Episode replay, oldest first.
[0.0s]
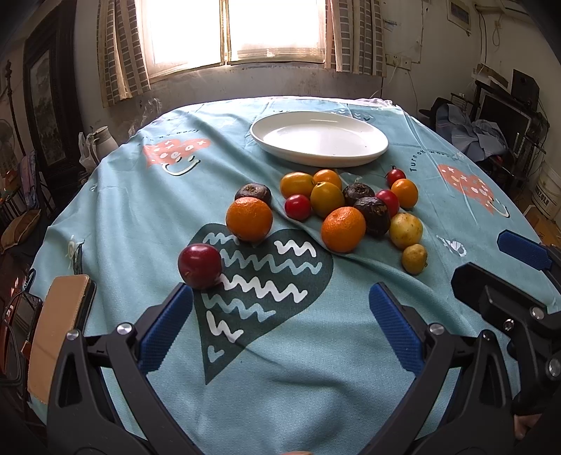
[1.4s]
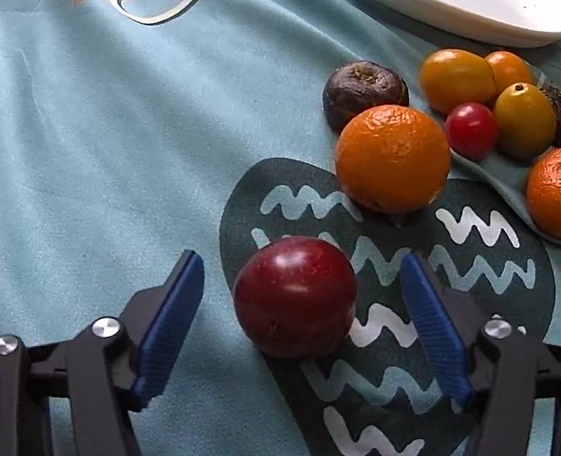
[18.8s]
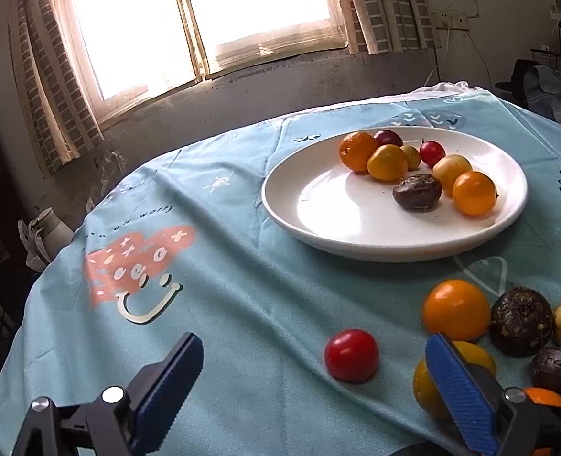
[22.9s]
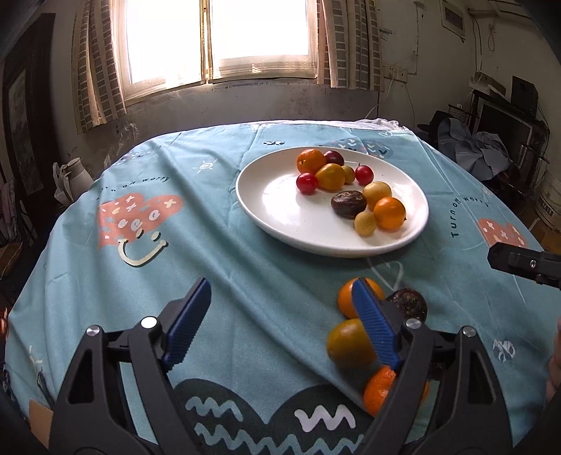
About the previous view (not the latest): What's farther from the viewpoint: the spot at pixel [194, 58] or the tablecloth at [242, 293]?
the spot at pixel [194, 58]

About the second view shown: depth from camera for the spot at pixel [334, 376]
120 mm

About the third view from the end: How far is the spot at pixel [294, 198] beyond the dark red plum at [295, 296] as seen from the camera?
51 mm

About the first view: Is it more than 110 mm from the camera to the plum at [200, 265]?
yes

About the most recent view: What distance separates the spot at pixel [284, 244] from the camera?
226 mm

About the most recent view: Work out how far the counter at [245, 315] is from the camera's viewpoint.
165 mm

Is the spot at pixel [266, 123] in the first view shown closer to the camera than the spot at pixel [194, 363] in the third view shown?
no

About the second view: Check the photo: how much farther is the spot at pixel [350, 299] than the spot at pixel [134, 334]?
29 mm

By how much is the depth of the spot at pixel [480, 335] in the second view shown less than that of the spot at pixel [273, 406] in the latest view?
33 mm

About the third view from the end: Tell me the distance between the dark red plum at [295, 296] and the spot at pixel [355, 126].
68 mm

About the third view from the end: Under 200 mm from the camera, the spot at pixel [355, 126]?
yes

